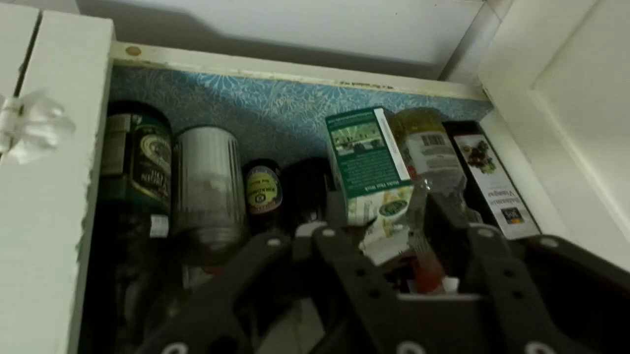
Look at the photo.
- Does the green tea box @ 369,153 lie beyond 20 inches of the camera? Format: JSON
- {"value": false}
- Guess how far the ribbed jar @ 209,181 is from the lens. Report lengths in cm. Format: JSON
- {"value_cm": 35.2}
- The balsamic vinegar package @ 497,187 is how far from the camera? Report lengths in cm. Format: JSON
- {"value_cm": 41.3}
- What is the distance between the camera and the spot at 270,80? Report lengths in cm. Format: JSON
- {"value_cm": 34.8}
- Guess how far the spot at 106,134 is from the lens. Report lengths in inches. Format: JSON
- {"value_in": 12.0}
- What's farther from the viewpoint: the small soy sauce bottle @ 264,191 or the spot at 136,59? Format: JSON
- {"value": "small soy sauce bottle @ 264,191"}
